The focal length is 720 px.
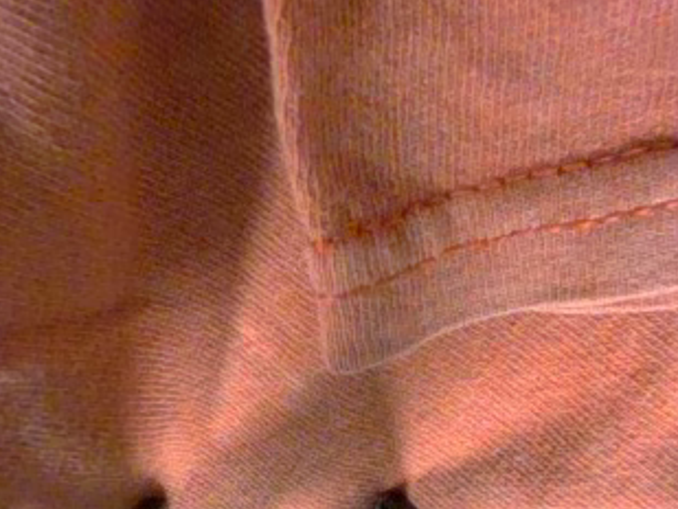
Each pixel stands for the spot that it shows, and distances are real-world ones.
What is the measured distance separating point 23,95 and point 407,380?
57mm

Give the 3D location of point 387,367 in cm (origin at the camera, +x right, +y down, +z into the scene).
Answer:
(0.6, 1.4, 9.1)

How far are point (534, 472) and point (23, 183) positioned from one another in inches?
2.89

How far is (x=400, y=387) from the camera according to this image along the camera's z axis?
9.2 centimetres

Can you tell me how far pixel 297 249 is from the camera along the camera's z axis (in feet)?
0.28

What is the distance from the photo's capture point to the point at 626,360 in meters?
0.09

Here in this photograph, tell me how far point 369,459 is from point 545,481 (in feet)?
0.08

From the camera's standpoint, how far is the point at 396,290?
0.09 metres

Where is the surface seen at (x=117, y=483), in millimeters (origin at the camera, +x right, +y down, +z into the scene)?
(-30, 31, 93)

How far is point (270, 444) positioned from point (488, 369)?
0.03 meters

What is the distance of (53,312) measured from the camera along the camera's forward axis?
8.5 cm

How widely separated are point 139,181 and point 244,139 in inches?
0.53

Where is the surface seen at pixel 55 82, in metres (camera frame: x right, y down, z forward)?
(-0.031, -0.019, 0.075)

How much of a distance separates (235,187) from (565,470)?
5.6cm

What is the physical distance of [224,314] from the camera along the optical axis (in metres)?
0.09

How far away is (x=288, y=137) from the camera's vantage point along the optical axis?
0.08m

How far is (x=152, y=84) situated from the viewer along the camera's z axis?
8.0 centimetres

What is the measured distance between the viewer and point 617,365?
90 mm
